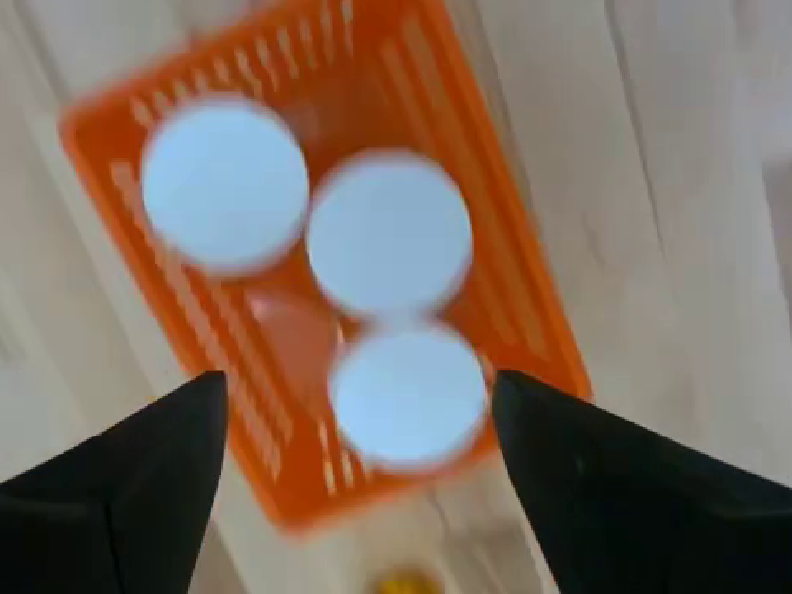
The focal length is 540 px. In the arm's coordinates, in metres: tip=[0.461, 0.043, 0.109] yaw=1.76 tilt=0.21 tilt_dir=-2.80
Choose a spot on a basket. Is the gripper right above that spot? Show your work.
Basket: pixel (352, 65)
Going straight down, the gripper lands at: (358, 346)
Offset right in the picture ≈ -0.001 m
Offset up in the picture ≈ 0.093 m
Picture right, in the arm's axes = (cos(yaw), sin(yaw)) = (cos(1.76), sin(1.76)) = (-0.188, 0.982)
Picture up, in the arm's axes = (-sin(yaw), cos(yaw)) = (-0.982, -0.188)
Move = offset right × picture right + offset up × picture up = -0.001 × (-0.188, 0.982) + 0.093 × (-0.982, -0.188) = (-0.091, -0.018) m
New position = tip + move = (0.461, 0.043) + (-0.091, -0.018) = (0.370, 0.025) m
Distance to move = √((-0.091)² + (-0.018)²) = 0.093 m
Lined up (within 0.02 m)? 0.093 ≥ 0.02, so no
